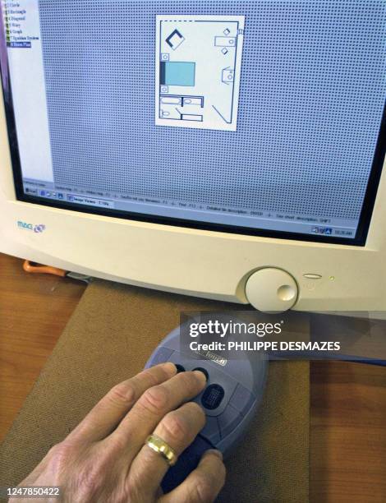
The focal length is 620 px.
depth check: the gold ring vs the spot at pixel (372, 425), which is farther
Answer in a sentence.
The spot at pixel (372, 425) is deeper.
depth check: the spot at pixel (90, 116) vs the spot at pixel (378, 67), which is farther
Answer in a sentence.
The spot at pixel (90, 116) is deeper.
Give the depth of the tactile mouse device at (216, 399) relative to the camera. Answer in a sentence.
It's roughly 41.2 centimeters from the lens.
